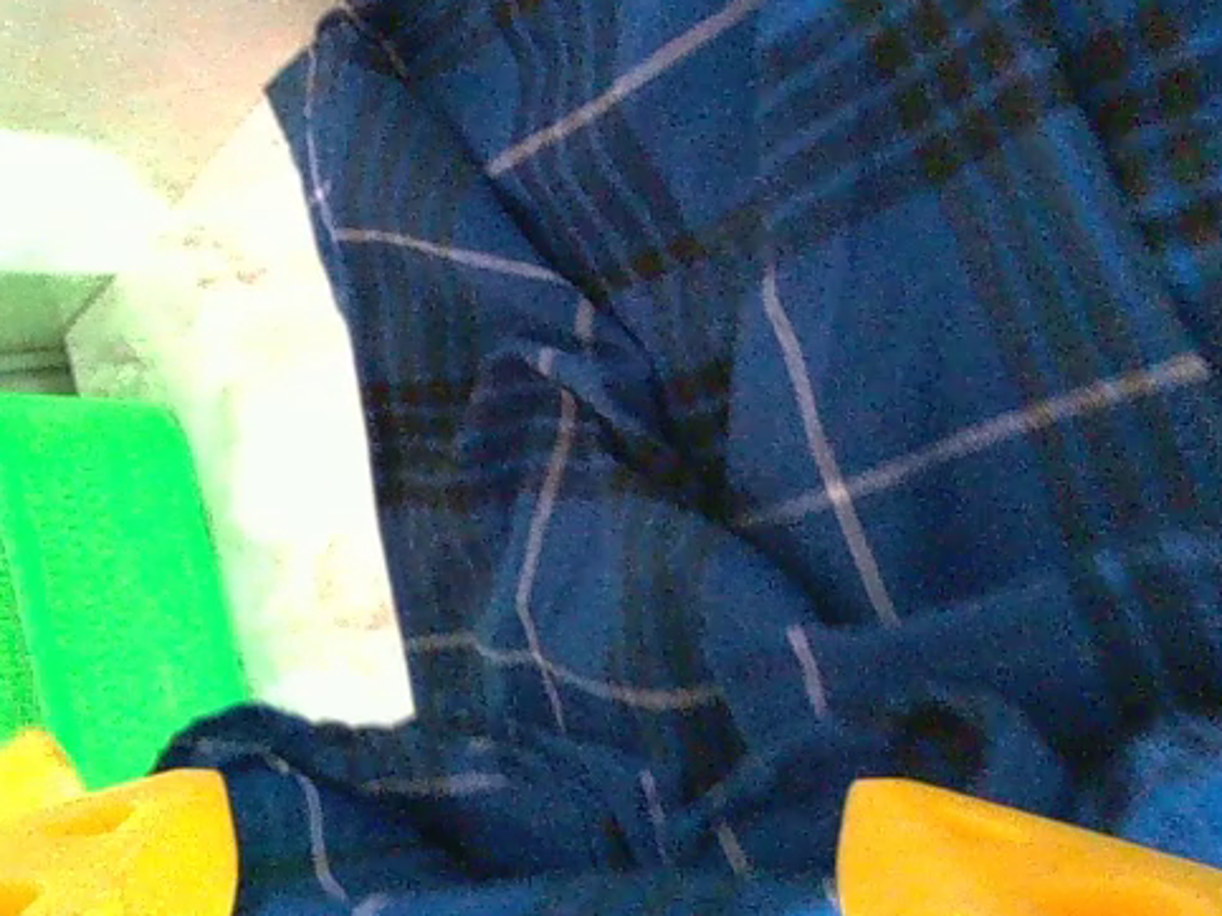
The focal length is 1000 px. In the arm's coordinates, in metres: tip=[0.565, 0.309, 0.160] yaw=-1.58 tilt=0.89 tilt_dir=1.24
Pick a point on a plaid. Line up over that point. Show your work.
Plaid: pixel (826, 216)
Going straight down, the gripper lands at: (1017, 600)
Gap right in the image ≈ -0.051 m
Gap up in the image ≈ 0.061 m
Image right, in the arm's axes = (cos(yaw), sin(yaw)) = (cos(-1.58), sin(-1.58)) = (-0.009, -1.000)
Image up, in the arm's axes = (-sin(yaw), cos(yaw)) = (1.000, -0.009)
Move = gap right * image right + gap up * image up = -0.051 * (-0.009, -1.000) + 0.061 * (1.000, -0.009) = (0.061, 0.050) m
Goal = tip + move = (0.565, 0.309) + (0.061, 0.050) = (0.626, 0.359) m
Length of the move = sqrt(0.061^2 + 0.050^2) = 0.079 m
Already lined up (within 0.02 m)? 0.079 >= 0.02, so no
